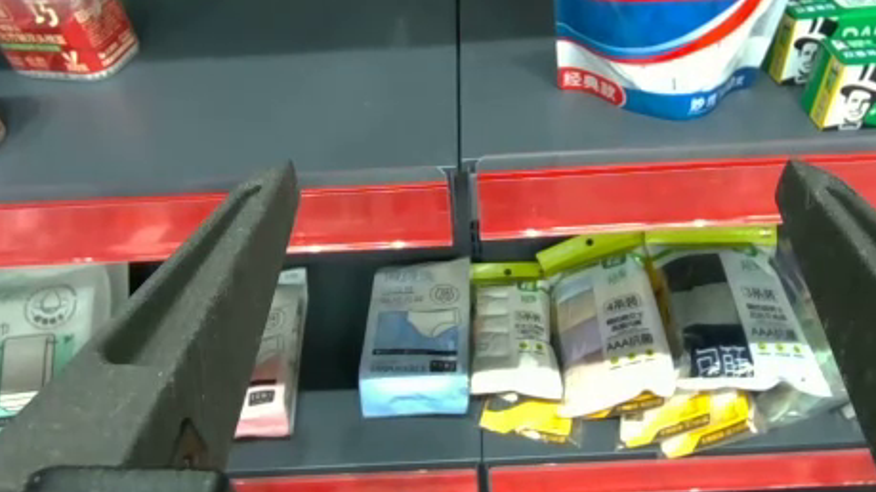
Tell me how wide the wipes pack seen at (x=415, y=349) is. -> Maybe 11.5 centimeters.
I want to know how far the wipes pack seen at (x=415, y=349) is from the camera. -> It's 71.5 centimeters away.
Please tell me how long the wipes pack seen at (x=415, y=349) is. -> About 17.9 centimeters.
